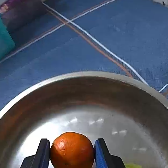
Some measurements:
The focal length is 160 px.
Measured from the camera, pixel (105, 12) is 30.2cm away.
Between pixel (137, 4) and the orange near (72, 153), the object deeper in the scene is pixel (137, 4).
When pixel (100, 6) and pixel (68, 126) are compared by distance to the camera, the closer is pixel (68, 126).
Seen from the camera, pixel (149, 10) lies at a depth of 28.2cm.
The camera depth at pixel (42, 116) is 18.3cm.
Measured from the camera, pixel (10, 90) is 22.6cm away.
The straight-line distance between the orange near (72, 153) and pixel (105, 12) is 28.2cm.
